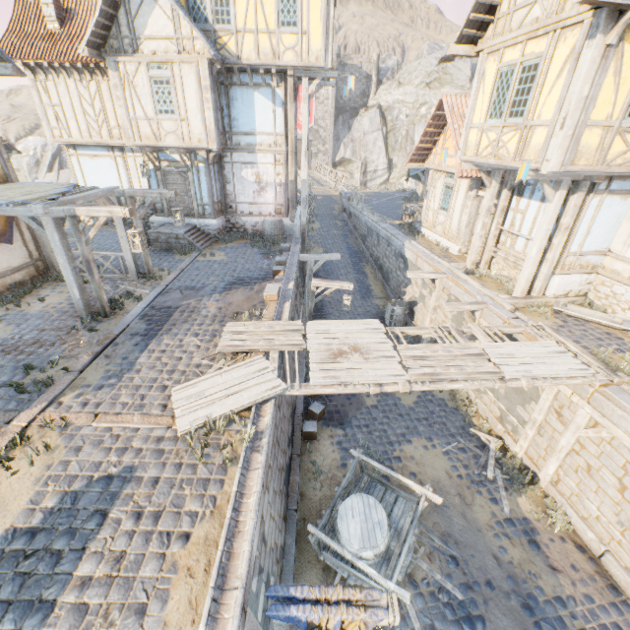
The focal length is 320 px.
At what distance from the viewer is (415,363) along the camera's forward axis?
701cm

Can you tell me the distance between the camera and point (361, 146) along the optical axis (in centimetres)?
4594

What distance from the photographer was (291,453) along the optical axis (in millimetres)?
8477

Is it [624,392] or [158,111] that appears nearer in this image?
[624,392]

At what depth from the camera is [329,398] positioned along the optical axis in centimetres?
1092

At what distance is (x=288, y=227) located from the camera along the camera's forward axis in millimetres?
15977

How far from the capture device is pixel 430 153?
15.9 meters

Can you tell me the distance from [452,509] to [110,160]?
2010 centimetres

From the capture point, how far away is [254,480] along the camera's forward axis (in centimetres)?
477

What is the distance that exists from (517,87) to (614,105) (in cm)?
233

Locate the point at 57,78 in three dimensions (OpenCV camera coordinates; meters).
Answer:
(-11.15, -10.25, 13.64)

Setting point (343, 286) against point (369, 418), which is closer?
point (369, 418)

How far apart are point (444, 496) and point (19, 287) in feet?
45.8

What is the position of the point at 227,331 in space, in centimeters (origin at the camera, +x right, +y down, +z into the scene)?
(-219, 41, 790)

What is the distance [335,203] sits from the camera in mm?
28359

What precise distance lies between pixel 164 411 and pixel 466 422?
8.86 metres

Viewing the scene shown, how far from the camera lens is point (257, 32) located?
39.2 ft

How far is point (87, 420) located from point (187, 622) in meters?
3.84

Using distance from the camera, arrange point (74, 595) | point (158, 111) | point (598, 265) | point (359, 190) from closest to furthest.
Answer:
point (74, 595), point (598, 265), point (158, 111), point (359, 190)

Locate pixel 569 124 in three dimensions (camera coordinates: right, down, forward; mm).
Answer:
(5844, -4375, 7234)

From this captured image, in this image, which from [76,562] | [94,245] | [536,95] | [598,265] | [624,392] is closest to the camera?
[76,562]

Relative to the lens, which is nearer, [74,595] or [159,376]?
[74,595]

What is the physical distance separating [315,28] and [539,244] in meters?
11.3
